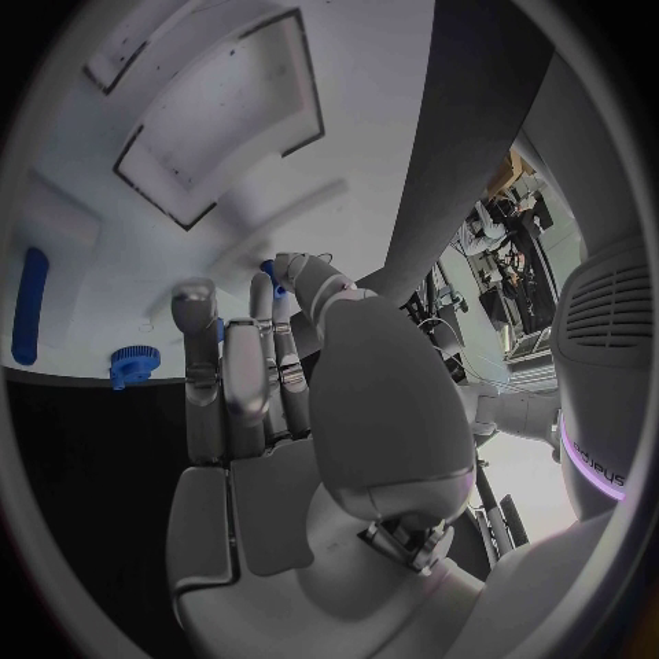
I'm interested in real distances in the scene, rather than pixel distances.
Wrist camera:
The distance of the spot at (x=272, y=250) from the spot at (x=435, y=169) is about 15 cm.
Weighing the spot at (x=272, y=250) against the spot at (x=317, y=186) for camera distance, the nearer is the spot at (x=317, y=186).
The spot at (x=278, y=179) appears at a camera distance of 8 cm.
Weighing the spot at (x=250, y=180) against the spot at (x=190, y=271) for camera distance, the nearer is the spot at (x=250, y=180).
